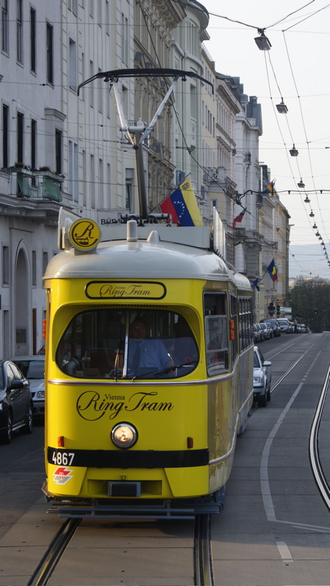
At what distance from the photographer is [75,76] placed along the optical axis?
131 ft

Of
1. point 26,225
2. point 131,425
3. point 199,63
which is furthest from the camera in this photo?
point 199,63

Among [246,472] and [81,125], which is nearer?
[246,472]

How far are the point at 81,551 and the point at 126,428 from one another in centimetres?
116

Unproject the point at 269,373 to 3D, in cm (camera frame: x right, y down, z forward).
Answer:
(271, 211, 2597)

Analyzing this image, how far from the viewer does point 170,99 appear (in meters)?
61.4

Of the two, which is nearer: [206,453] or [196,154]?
[206,453]

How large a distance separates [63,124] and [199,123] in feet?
120

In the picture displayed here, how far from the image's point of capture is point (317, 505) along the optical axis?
36.7ft

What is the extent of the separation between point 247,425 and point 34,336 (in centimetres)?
1644

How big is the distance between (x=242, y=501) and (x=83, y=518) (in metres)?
2.21

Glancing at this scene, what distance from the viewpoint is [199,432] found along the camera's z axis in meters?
9.24

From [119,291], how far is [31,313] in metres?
25.5

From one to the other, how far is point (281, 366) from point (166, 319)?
35040 mm

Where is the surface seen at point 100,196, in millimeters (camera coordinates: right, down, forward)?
(-2924, -4344, 45031)

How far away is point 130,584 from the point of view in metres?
7.70

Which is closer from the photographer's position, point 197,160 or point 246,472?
point 246,472

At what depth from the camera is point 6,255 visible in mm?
32312

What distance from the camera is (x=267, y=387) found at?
2514cm

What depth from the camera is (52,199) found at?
108 ft

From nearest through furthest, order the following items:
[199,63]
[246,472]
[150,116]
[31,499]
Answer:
[31,499] < [246,472] < [150,116] < [199,63]

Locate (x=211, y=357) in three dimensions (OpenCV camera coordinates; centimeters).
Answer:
(45, 63, 975)

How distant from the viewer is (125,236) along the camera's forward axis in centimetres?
1141
